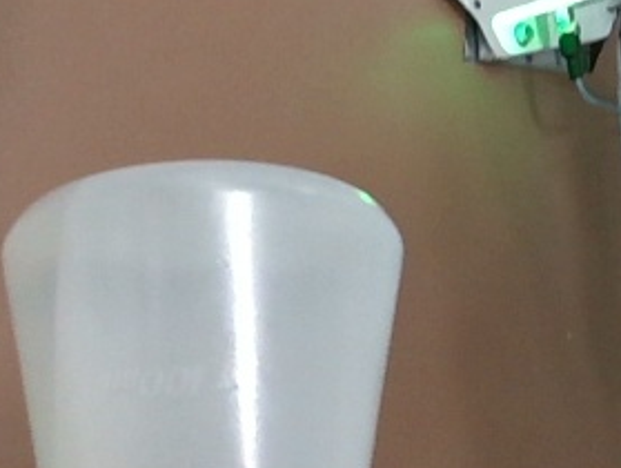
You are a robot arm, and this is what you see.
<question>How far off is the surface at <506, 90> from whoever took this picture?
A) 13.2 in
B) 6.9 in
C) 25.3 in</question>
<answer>C) 25.3 in</answer>
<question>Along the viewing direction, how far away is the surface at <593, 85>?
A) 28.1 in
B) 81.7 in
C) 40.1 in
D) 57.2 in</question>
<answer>A) 28.1 in</answer>
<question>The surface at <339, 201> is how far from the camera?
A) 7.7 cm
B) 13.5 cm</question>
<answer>B) 13.5 cm</answer>
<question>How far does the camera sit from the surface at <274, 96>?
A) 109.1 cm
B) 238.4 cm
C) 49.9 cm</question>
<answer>C) 49.9 cm</answer>
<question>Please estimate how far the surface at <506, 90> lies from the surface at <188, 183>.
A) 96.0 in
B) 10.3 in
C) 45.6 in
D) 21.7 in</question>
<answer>D) 21.7 in</answer>
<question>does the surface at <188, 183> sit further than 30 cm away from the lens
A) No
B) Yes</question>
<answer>A) No</answer>
